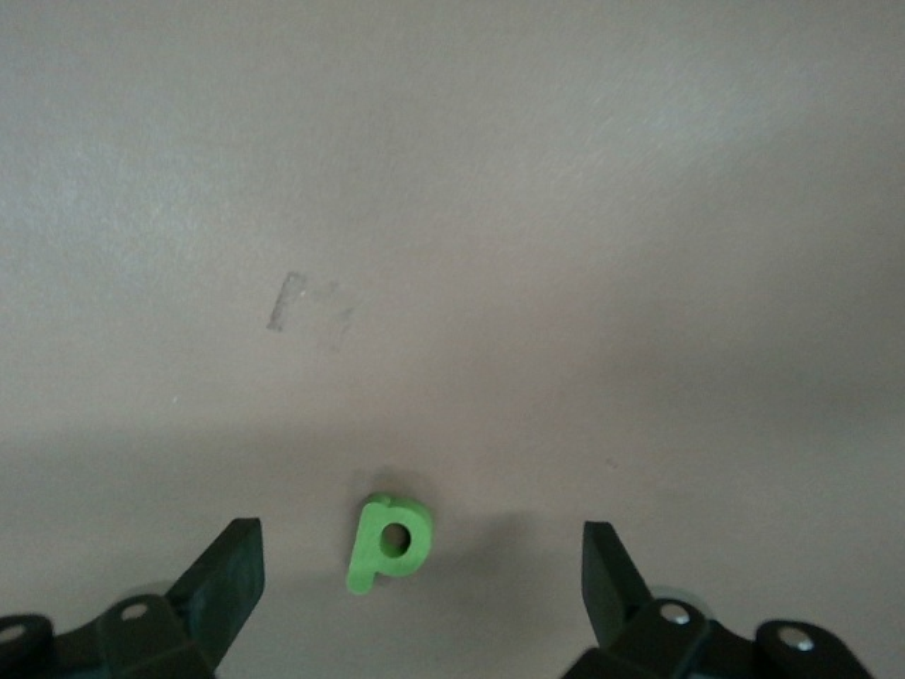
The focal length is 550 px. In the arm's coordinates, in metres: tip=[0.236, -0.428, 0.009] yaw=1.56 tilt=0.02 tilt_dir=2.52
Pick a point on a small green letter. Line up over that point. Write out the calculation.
Small green letter: pixel (386, 541)
Where the gripper would land: (423, 540)
Offset right in the image ≈ -0.012 m
Offset up in the image ≈ -0.003 m
Image right, in the arm's axes = (cos(yaw), sin(yaw)) = (cos(1.56), sin(1.56)) = (0.011, 1.000)
Image up, in the arm's axes = (-sin(yaw), cos(yaw)) = (-1.000, 0.011)
Move = offset right × image right + offset up × image up = -0.012 × (0.011, 1.000) + (-0.003) × (-1.000, 0.011) = (0.003, -0.012) m
Target = tip + move = (0.236, -0.428) + (0.003, -0.012) = (0.239, -0.440) m
Distance to move = √(0.003² + (-0.012)²) = 0.012 m
Already lined up (within 0.02 m)? 0.012 < 0.02, so yes
